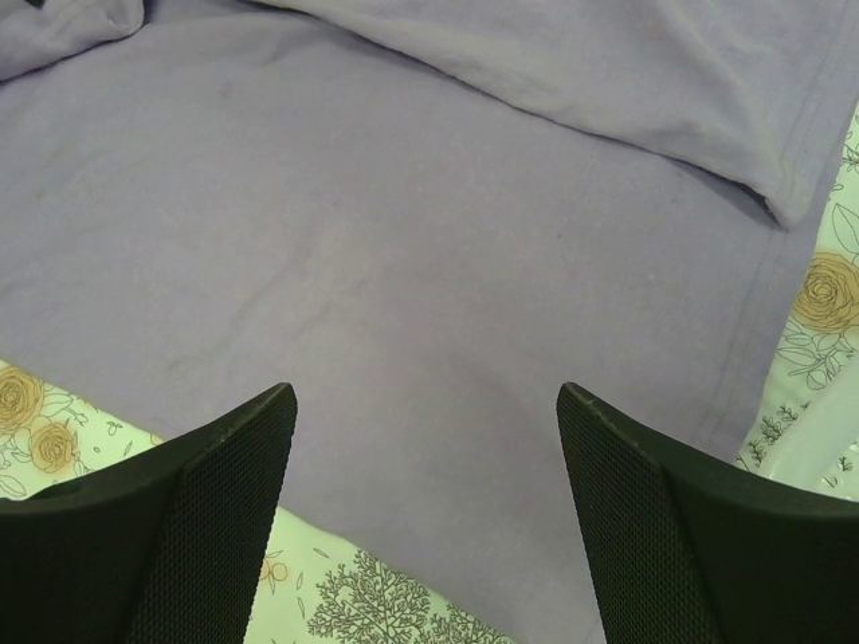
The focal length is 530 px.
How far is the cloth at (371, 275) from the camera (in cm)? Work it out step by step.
True size ≈ 24.8 cm
Opposite edges: (294, 513), (437, 74)
Size in the image = √((437 − 294)² + (513 − 74)²) = 462 px
Distance from the camera = focal length × true size ÷ size in the image = 530 × 24.8 ÷ 462 = 28.5 cm
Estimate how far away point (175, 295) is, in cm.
29.4
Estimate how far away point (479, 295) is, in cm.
26.7
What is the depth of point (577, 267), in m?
0.26
